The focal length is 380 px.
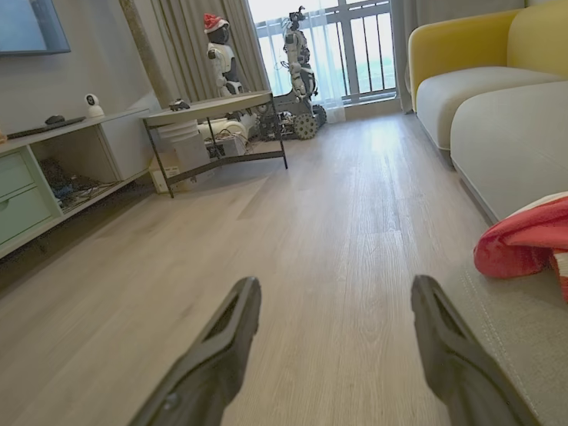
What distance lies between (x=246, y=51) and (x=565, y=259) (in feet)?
12.10

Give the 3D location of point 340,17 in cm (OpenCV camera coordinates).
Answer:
(54.0, -184.4, 358.3)

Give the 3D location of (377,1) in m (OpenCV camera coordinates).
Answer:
(0.859, -1.940, 3.437)

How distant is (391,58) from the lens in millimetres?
3554

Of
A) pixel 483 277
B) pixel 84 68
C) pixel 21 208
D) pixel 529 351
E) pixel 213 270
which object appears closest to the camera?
pixel 529 351

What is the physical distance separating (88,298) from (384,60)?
3270mm

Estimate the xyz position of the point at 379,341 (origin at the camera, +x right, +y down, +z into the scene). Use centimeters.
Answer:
(21.6, 29.2, 83.6)

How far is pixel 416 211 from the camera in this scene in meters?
1.43

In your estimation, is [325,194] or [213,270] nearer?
[213,270]

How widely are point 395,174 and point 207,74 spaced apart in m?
2.35

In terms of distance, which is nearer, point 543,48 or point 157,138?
point 543,48

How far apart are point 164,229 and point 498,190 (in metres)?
1.48

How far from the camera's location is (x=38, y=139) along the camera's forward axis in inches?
70.71

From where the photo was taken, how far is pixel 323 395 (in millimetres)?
738

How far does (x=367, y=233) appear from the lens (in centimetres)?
135.3

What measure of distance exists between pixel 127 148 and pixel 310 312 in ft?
5.67

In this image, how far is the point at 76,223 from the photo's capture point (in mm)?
2339

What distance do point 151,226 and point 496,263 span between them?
5.994 ft

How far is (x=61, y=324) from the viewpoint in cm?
128.3

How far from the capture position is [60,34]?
248.2cm

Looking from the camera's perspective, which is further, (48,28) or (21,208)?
(48,28)

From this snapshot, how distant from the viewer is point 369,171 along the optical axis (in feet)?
6.61

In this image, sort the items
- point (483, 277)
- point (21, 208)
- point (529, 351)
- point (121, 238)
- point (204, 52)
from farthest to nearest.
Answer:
1. point (204, 52)
2. point (121, 238)
3. point (21, 208)
4. point (483, 277)
5. point (529, 351)
